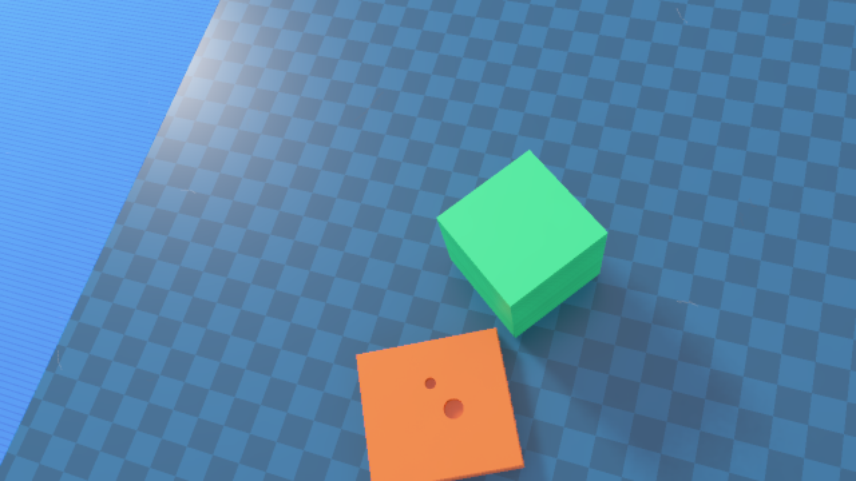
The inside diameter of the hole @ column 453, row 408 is 9 mm.
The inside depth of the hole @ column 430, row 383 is 3 mm.
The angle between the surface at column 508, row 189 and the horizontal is 0°.
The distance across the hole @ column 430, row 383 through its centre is 5 mm.
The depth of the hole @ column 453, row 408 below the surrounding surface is 4 mm.
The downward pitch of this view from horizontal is 66°.
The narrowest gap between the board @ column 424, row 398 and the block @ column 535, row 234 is 5 mm.
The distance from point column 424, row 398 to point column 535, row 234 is 89 mm.
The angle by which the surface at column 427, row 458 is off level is 0°.
